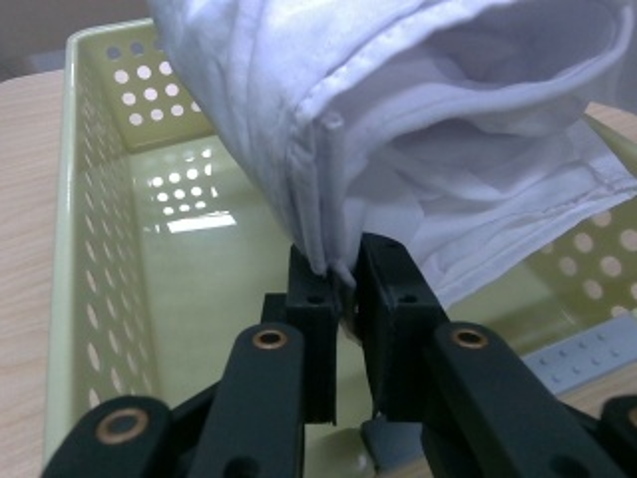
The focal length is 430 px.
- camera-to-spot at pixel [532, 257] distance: 226 mm.
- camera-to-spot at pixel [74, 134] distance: 184 mm.
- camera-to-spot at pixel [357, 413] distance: 181 mm.
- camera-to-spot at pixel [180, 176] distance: 293 mm.
